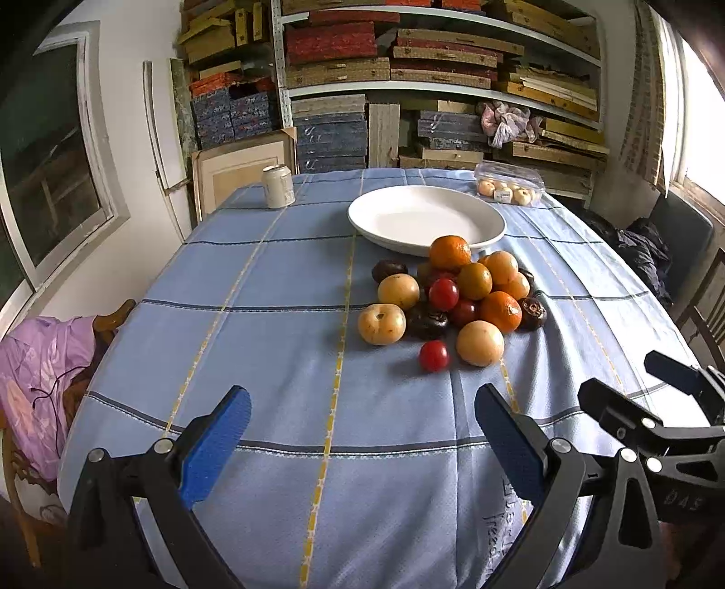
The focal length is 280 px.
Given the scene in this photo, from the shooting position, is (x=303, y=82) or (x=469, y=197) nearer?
(x=469, y=197)

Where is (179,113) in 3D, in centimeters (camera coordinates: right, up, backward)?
(-106.5, 112.8, -104.1)

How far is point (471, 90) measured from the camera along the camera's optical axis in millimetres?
1031

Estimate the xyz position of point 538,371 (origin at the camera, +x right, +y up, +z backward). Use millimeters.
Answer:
(169, -61, -227)

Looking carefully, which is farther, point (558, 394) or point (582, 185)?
point (582, 185)

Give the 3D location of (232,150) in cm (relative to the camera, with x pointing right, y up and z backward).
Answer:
(-72.4, 86.6, -122.8)

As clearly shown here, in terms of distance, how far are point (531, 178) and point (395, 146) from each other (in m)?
1.038

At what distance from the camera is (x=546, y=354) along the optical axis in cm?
24.2

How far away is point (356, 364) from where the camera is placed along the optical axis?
0.832 ft

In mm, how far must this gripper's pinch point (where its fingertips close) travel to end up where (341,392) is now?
110

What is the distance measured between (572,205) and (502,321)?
1.708 metres

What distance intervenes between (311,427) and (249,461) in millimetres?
59

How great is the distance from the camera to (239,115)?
3.941 feet

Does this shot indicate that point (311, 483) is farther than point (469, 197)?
No

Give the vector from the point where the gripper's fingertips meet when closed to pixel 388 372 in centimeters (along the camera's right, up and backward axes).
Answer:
(2.2, -2.3, -11.4)

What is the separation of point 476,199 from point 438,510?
1.616 feet

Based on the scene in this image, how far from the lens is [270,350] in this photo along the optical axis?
10.61 inches

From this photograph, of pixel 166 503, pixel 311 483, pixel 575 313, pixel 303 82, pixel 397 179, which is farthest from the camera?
pixel 303 82

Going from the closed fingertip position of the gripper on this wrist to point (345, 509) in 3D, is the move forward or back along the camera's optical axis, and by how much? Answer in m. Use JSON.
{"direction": "forward", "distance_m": 0.025}

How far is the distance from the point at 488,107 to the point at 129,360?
5.697ft

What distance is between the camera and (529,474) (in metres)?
0.062

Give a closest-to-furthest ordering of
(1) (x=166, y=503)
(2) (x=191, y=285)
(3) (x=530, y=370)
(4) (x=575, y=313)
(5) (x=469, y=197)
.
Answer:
(1) (x=166, y=503) < (3) (x=530, y=370) < (4) (x=575, y=313) < (2) (x=191, y=285) < (5) (x=469, y=197)

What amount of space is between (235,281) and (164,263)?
50.81 inches

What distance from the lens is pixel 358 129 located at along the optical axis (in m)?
1.260

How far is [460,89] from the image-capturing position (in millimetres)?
1036

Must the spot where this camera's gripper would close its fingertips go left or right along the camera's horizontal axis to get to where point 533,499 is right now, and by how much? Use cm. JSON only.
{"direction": "right", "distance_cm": 5.0}

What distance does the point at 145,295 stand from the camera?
332mm
